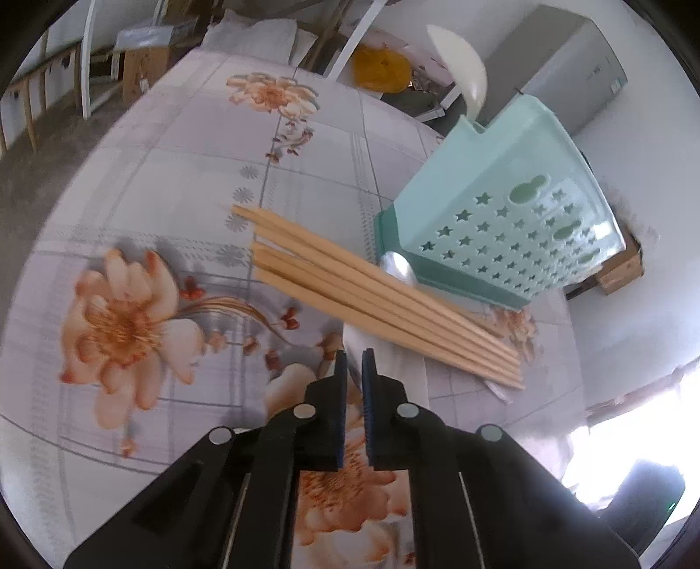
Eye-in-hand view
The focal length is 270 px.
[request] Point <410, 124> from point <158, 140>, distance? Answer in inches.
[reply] The real-world distance between point <410, 124> and point <158, 140> is approximately 13.5 inches.
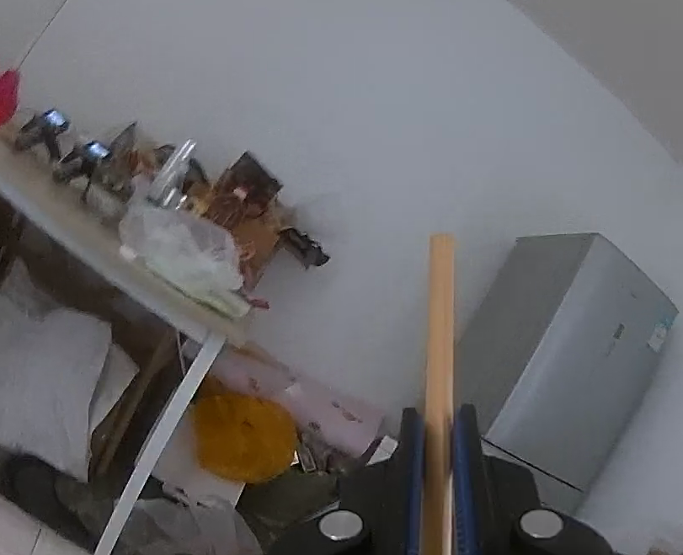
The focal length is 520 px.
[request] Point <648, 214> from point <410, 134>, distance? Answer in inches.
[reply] The real-world distance between point <648, 214> and point <410, 134> is approximately 54.4 inches.
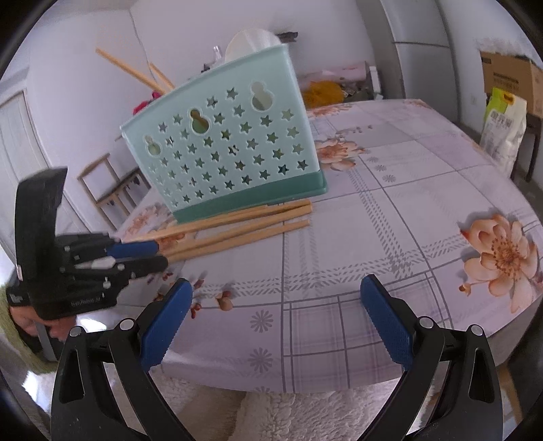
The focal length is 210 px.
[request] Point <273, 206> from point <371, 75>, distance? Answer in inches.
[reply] The real-world distance between point <273, 206> and point <371, 75> is approximately 77.8 inches.
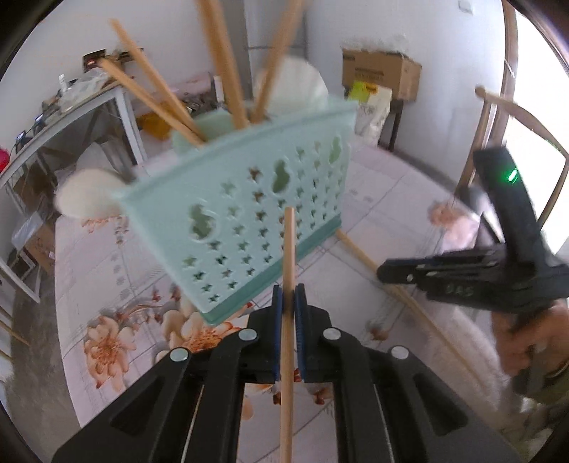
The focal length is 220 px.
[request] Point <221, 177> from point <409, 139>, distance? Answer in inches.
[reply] The real-world distance between point <221, 177> and point <409, 139> is approximately 63.4 inches.
